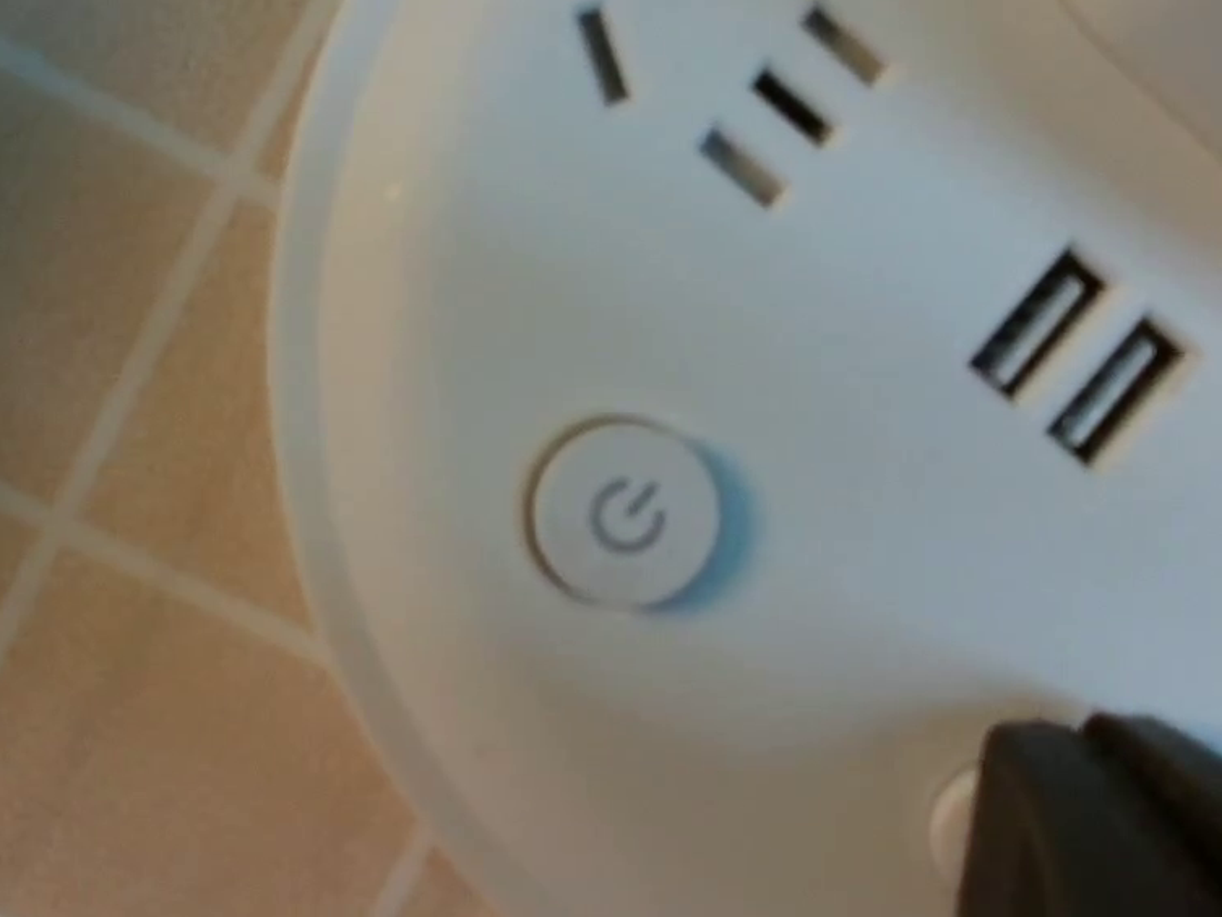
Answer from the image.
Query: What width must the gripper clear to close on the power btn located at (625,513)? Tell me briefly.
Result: About 1.5 cm.
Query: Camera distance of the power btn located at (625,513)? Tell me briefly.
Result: Its depth is about 11.5 cm.
